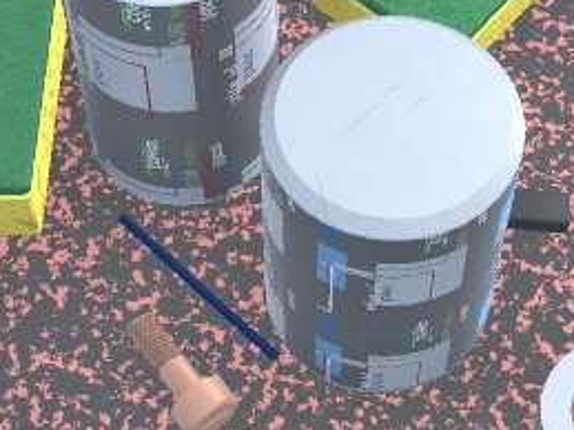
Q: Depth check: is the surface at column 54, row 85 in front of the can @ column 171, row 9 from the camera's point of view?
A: Nope.
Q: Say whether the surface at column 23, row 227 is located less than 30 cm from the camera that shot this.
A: Nope.
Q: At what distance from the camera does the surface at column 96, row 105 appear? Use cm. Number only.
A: 53.8
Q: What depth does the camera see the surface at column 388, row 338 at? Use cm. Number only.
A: 50.1
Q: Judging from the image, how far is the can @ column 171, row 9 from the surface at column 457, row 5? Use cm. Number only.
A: 14.4
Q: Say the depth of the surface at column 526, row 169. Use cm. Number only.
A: 58.1
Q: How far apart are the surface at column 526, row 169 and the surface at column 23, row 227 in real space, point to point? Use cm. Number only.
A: 17.3
